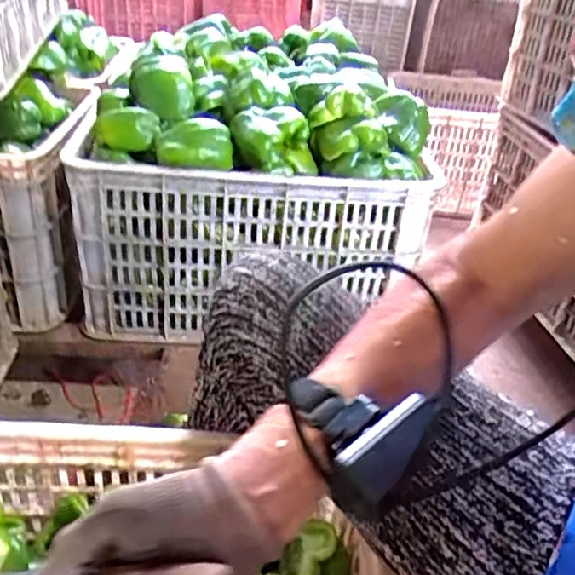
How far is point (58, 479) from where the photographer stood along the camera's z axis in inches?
23.09

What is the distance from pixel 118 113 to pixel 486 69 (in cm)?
165.1

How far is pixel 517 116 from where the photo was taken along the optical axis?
1.15 m

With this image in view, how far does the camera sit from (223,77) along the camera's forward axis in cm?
92.2

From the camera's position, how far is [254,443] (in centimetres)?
34.8

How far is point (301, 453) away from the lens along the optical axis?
34.0 centimetres

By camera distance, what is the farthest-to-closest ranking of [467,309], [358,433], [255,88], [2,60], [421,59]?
1. [421,59]
2. [255,88]
3. [2,60]
4. [467,309]
5. [358,433]

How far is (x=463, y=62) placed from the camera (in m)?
2.03

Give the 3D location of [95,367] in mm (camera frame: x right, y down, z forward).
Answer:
(-330, 138, 1059)

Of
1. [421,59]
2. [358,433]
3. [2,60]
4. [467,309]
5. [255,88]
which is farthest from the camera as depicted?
[421,59]

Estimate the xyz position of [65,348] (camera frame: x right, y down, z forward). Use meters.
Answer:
(-0.335, 0.092, 0.924)

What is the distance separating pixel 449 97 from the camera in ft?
6.26

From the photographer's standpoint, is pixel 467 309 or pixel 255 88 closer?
pixel 467 309

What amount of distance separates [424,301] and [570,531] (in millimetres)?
157

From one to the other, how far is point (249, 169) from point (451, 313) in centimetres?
46.9

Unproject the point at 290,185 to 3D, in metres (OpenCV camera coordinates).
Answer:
(0.004, -0.135, 0.815)

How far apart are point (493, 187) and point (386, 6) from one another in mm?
869

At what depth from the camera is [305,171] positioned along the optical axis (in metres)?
0.83

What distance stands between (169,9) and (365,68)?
98.2 cm

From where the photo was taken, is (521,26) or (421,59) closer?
(521,26)

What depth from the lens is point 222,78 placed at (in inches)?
36.38

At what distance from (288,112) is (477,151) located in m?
0.94

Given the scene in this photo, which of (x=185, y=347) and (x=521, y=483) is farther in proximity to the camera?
(x=185, y=347)
